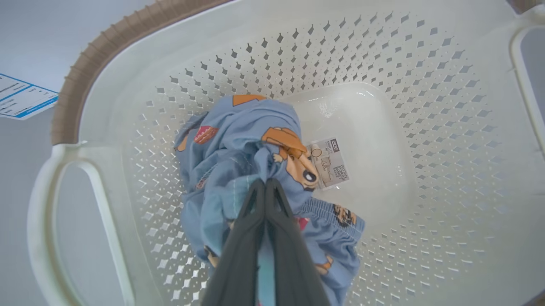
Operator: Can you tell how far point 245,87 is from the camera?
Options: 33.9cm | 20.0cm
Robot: 20.0cm
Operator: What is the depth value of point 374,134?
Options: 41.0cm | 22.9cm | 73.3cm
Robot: 22.9cm
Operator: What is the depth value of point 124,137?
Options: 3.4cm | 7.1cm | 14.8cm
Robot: 14.8cm
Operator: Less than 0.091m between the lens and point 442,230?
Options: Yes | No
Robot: No
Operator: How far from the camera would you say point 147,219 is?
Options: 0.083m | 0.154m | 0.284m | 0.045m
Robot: 0.154m
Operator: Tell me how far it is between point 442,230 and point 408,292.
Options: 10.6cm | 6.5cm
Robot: 6.5cm
